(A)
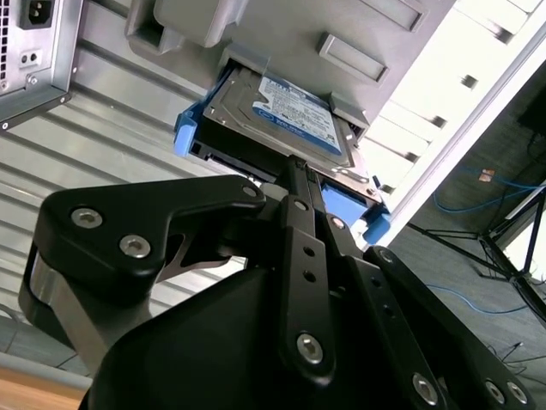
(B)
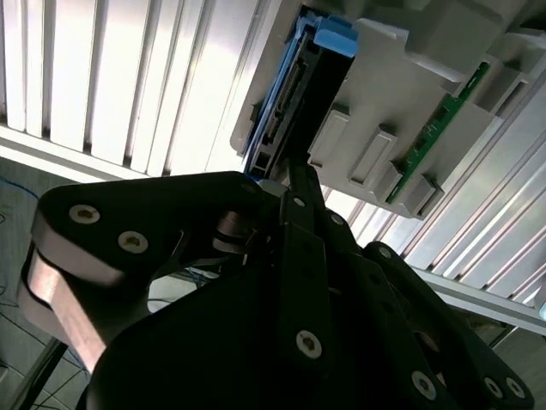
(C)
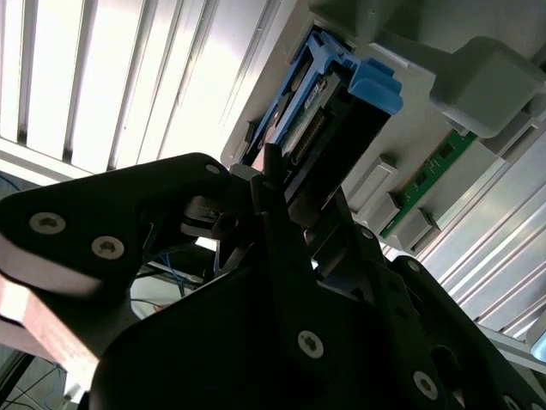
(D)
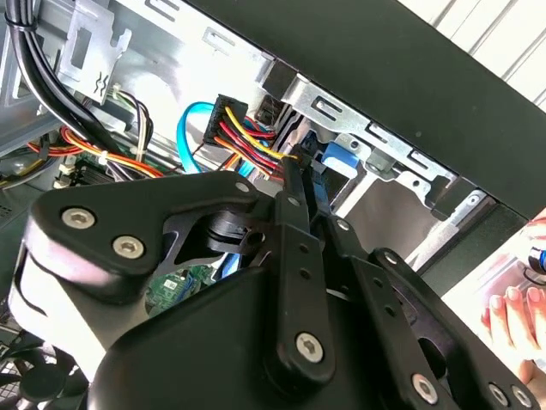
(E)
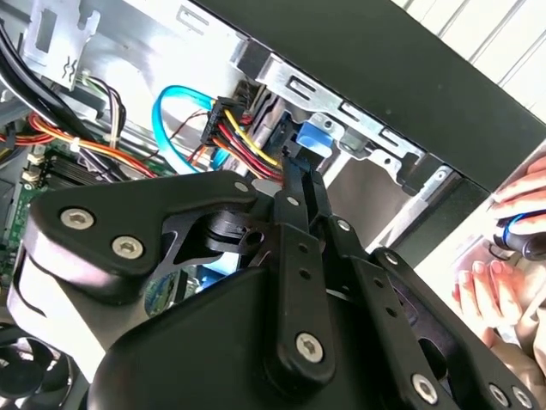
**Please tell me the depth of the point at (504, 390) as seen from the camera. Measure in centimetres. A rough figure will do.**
8

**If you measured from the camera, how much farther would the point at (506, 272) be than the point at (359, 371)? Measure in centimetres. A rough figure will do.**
34

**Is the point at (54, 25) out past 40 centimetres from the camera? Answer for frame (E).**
no

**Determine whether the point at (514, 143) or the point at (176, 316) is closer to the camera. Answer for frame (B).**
point at (176, 316)

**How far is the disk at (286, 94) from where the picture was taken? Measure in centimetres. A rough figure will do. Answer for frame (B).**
15

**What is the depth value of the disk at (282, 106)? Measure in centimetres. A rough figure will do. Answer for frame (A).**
22

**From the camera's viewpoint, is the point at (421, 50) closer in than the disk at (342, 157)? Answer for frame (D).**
yes

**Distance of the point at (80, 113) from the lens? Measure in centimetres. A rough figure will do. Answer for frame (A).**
32

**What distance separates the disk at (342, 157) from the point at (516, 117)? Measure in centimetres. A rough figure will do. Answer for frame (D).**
7

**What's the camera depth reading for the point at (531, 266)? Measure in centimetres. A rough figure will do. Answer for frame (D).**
36

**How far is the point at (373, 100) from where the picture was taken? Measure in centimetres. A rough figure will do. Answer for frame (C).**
11

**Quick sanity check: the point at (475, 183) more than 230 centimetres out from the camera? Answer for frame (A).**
no

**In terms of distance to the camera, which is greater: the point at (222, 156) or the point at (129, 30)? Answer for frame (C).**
point at (222, 156)

